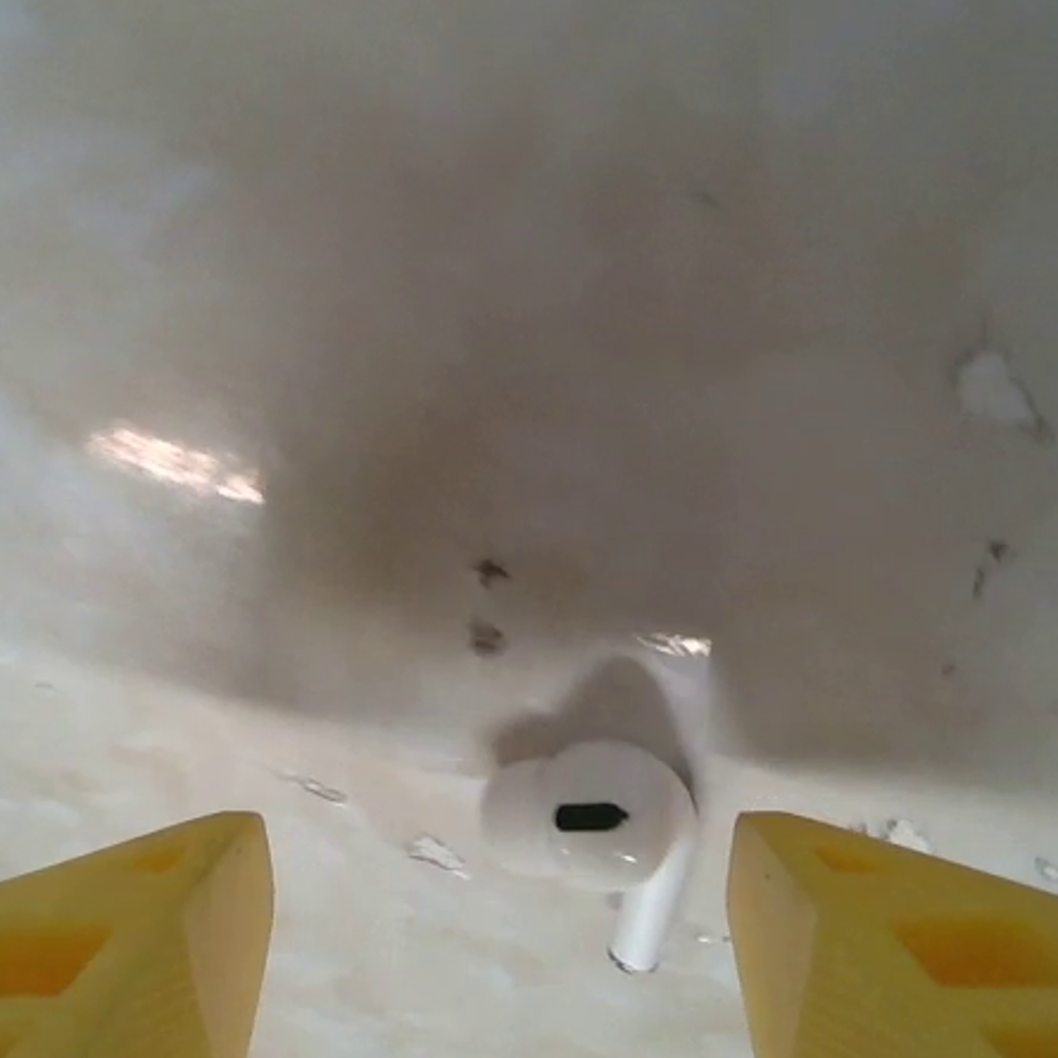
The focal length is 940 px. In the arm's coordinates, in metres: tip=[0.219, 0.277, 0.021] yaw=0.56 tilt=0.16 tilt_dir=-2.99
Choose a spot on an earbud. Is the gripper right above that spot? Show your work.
Earbud: at (590, 821)
Going straight down, the gripper lands at: (510, 810)
Offset right in the picture ≈ 0.009 m
Offset up in the picture ≈ -0.001 m
Picture right, in the arm's axes = (cos(yaw), sin(yaw)) = (cos(0.56), sin(0.56)) = (0.847, 0.531)
Picture up, in the arm's axes = (-sin(yaw), cos(yaw)) = (-0.531, 0.847)
Move = offset right × picture right + offset up × picture up = 0.009 × (0.847, 0.531) + (-0.001) × (-0.531, 0.847) = (0.008, 0.004) m
Target = tip + move = (0.219, 0.277) + (0.008, 0.004) = (0.227, 0.281) m
Length of the move = √(0.008² + 0.004²) = 0.009 m
Lined up (within 0.02 m)? 0.009 < 0.02, so yes
